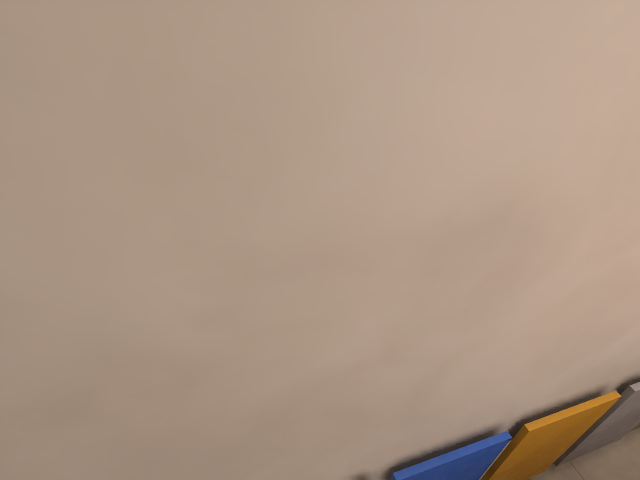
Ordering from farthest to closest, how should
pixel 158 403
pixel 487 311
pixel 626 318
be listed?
1. pixel 626 318
2. pixel 487 311
3. pixel 158 403

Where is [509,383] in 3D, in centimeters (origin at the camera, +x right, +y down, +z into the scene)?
(45.3, 34.3, 91.2)

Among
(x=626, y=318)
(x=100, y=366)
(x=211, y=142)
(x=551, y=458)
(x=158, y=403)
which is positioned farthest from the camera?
(x=551, y=458)

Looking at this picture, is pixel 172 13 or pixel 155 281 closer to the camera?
pixel 172 13

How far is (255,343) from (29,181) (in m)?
0.314

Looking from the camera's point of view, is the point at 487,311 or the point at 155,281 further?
the point at 487,311

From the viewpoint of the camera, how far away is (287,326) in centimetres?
51.0

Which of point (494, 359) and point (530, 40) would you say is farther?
point (494, 359)

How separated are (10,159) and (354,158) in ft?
0.930

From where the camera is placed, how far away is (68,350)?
414 mm

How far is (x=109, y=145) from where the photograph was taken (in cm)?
30.1

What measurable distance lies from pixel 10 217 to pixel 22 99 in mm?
102

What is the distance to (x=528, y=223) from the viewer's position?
1.783 ft

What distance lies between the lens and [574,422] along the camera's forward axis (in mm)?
1186

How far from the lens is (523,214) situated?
1.729ft

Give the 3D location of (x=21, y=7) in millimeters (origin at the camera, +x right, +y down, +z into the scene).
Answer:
(-184, -144, 236)

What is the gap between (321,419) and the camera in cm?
70.9

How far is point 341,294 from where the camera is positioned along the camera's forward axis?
1.658ft

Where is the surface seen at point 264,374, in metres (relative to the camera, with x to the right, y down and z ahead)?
(-0.082, 0.198, 0.561)

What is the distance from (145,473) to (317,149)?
1.985 ft

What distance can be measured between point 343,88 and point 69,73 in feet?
0.679

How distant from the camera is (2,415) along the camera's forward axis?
441 millimetres

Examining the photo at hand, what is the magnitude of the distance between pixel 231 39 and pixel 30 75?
138mm
